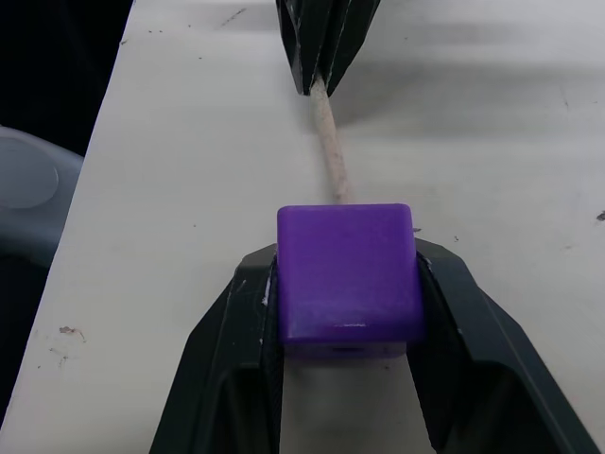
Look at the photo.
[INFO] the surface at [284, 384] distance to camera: 0.088 meters.
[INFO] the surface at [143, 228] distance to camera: 0.111 meters.
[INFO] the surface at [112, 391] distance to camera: 0.091 meters.
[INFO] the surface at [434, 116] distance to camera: 0.129 meters.
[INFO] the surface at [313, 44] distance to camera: 0.099 meters.
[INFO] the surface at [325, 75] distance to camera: 0.107 meters.
